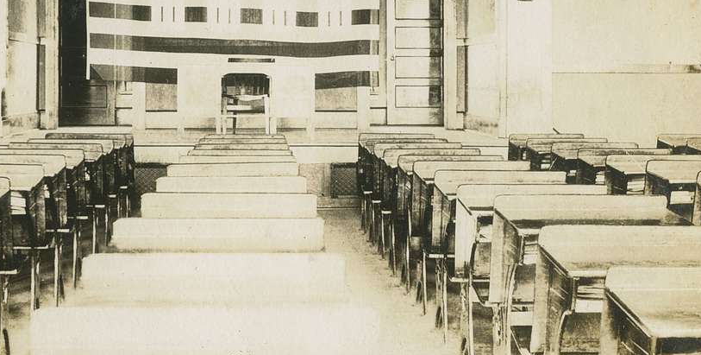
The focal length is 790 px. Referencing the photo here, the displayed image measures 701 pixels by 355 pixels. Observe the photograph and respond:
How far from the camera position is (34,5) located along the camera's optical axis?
10389 millimetres

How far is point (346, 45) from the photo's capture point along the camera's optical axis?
9.26 m

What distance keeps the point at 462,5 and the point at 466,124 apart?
1678mm

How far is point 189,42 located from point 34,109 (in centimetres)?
245

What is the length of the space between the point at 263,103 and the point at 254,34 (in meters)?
0.98

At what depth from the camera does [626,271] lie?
7.10ft

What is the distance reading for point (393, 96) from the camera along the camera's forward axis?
38.5 feet

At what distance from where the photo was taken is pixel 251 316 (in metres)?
1.84

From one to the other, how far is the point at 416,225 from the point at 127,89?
7664 millimetres

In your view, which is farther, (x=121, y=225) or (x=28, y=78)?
(x=28, y=78)

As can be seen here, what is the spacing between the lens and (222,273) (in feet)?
7.34

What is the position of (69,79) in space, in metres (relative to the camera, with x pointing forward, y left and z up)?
(11.08, 4.03, 1.41)

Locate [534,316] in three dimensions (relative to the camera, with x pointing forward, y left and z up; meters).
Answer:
(2.81, -0.63, -0.48)

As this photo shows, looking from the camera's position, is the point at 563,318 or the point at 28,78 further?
the point at 28,78

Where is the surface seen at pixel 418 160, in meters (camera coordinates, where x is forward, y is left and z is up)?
(4.88, -0.41, 0.11)

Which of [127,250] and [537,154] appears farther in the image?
[537,154]

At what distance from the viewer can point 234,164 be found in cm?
442

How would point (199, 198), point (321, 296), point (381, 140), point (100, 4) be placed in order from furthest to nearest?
point (100, 4), point (381, 140), point (199, 198), point (321, 296)

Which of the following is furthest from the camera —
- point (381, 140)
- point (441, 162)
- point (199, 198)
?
point (381, 140)

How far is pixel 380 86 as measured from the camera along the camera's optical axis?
38.5ft

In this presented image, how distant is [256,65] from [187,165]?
6.00 metres

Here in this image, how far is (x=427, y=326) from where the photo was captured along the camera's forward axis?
14.9 feet

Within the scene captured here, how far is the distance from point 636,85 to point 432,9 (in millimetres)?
3217
